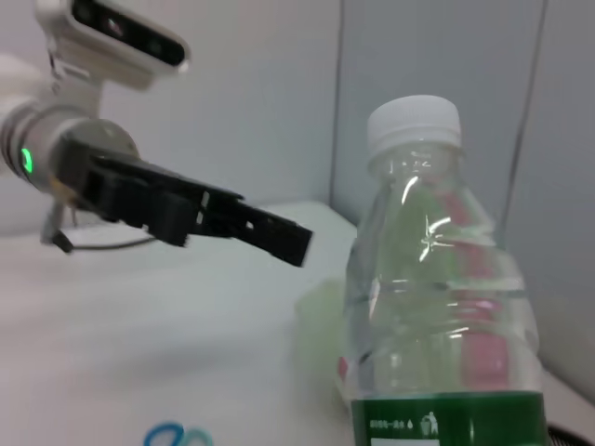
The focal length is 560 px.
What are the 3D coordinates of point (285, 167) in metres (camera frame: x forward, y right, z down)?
(0.898, -0.029, -0.090)

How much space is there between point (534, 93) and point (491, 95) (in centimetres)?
5.6

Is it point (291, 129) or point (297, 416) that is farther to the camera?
point (291, 129)

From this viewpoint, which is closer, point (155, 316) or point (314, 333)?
point (314, 333)

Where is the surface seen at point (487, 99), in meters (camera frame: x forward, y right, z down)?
(0.586, 0.190, -0.129)

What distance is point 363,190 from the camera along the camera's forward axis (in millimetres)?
845

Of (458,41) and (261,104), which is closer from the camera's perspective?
(458,41)

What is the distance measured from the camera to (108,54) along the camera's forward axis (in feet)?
1.215

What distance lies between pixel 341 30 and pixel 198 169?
0.297 metres

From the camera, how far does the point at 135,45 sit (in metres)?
0.364

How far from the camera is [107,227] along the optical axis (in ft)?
2.624

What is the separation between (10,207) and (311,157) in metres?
0.439

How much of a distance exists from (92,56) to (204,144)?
0.455 meters

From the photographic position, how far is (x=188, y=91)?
0.787m

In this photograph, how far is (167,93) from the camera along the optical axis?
30.59 inches

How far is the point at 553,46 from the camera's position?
50.4cm

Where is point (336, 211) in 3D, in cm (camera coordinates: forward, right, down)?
(93.8, 5.4, -2.1)

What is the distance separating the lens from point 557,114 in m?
0.509

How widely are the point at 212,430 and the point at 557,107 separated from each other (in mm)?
406

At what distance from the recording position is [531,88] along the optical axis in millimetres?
534

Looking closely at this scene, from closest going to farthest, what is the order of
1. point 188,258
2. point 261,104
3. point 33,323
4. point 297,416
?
point 297,416, point 33,323, point 188,258, point 261,104

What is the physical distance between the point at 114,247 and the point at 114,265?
5.3 cm

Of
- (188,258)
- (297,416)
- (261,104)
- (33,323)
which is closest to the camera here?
(297,416)
